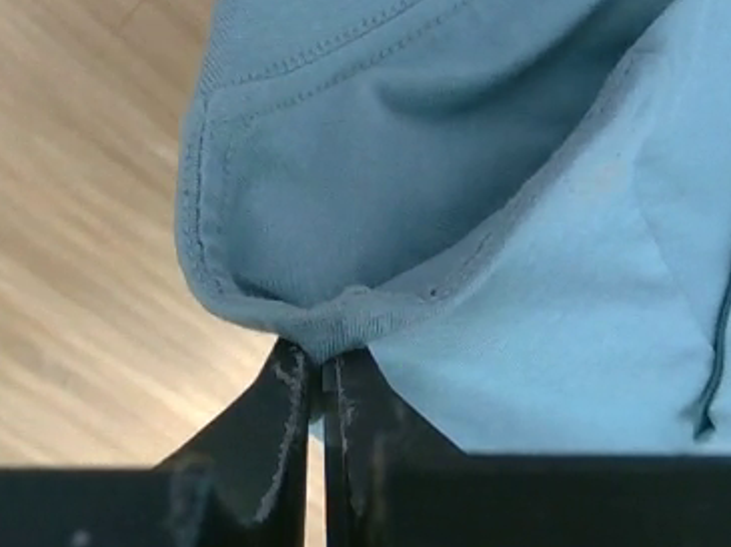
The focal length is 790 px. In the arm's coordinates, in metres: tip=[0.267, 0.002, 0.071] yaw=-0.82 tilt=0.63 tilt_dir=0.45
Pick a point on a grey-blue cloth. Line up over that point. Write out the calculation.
Grey-blue cloth: at (599, 131)
Spot straight below the gripper: (286, 270)
Offset right in the image: about 0.081 m
Offset up in the image: about 0.031 m
Image right, in the arm's axes = (cos(yaw), sin(yaw)) = (cos(-0.82), sin(-0.82)) = (0.682, -0.731)
Image up, in the arm's axes = (-sin(yaw), cos(yaw)) = (0.731, 0.682)
Move = offset right * image right + offset up * image up = 0.081 * (0.682, -0.731) + 0.031 * (0.731, 0.682) = (0.078, -0.038) m
Goal = tip + move = (0.267, 0.002) + (0.078, -0.038) = (0.345, -0.036) m
Length of the move = sqrt(0.078^2 + (-0.038)^2) = 0.087 m
Lined up already (within 0.02 m)? 0.087 >= 0.02, so no
